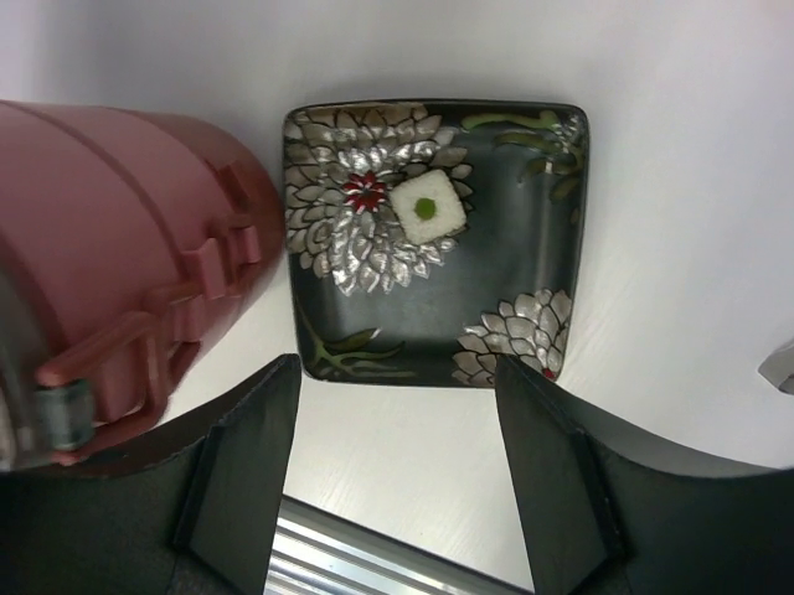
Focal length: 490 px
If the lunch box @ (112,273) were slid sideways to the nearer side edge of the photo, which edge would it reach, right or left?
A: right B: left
B: left
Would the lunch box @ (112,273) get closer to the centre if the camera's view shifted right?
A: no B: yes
A: no
